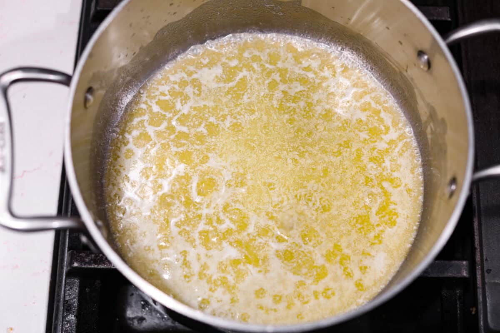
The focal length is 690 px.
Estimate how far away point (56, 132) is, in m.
0.519
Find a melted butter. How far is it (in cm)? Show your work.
Pixel: (265, 180)
Endpoints: (110, 160), (420, 200)
Size in the image = √((420 − 110)² + (200 − 160)²) = 313 px
Real size ≈ 21.5 cm
Depth = focal length × real size / size in the image = 690 × 21.5 / 313 = 47.4 cm
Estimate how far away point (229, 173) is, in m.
0.477
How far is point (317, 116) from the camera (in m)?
0.499
